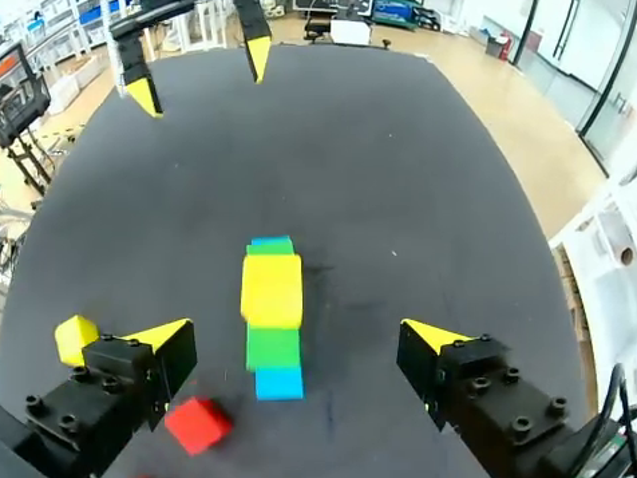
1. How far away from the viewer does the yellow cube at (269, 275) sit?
Its depth is about 14.0 cm.
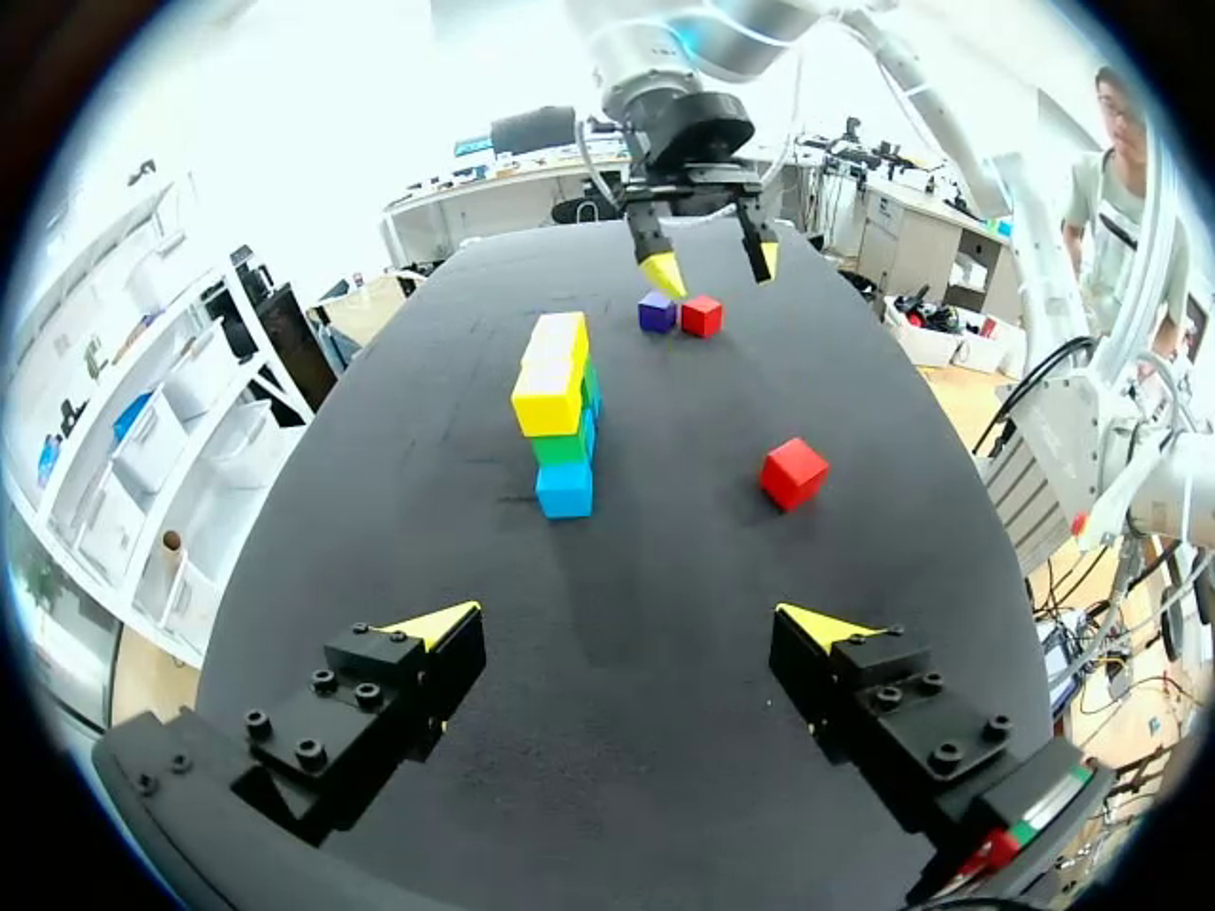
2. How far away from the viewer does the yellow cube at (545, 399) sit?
Its depth is about 20.4 cm.
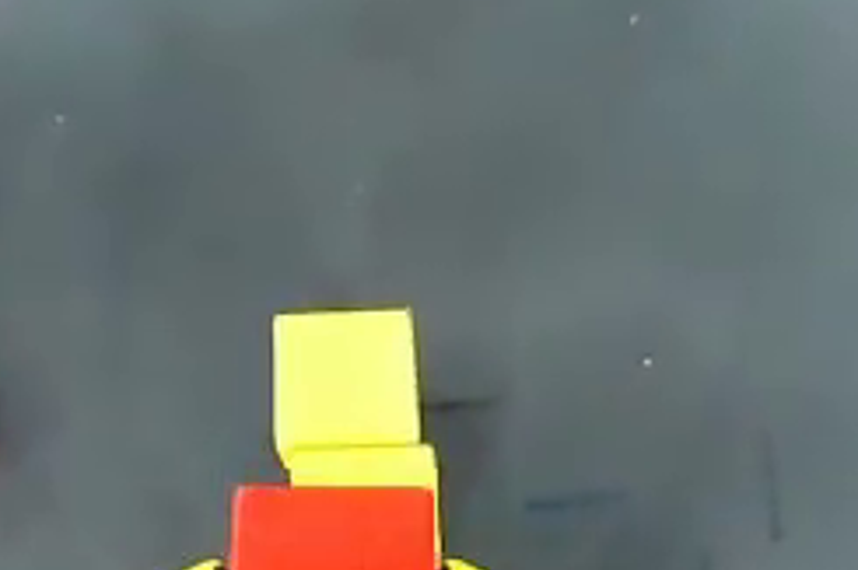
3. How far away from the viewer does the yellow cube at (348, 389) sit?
Its depth is about 15.6 cm.
